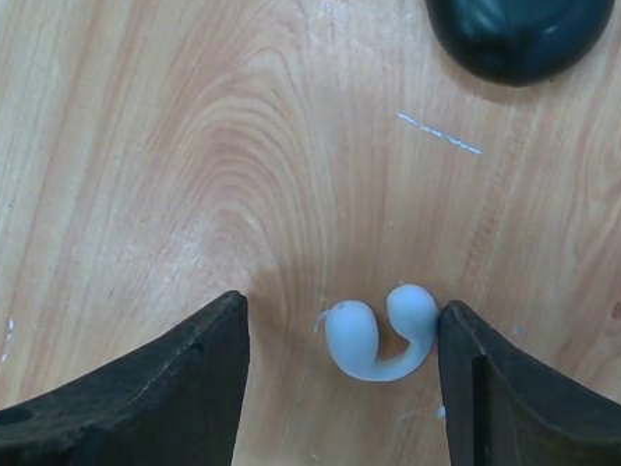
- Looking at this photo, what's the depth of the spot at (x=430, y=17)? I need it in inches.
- 5.2 in
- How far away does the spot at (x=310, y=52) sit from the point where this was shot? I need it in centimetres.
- 14.8 cm
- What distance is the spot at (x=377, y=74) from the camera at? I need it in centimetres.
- 14.5 cm
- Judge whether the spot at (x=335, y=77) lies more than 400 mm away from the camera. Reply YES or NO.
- NO
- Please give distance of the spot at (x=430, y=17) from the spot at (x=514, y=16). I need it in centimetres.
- 2.0 cm
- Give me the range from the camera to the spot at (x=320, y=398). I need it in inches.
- 6.2 in
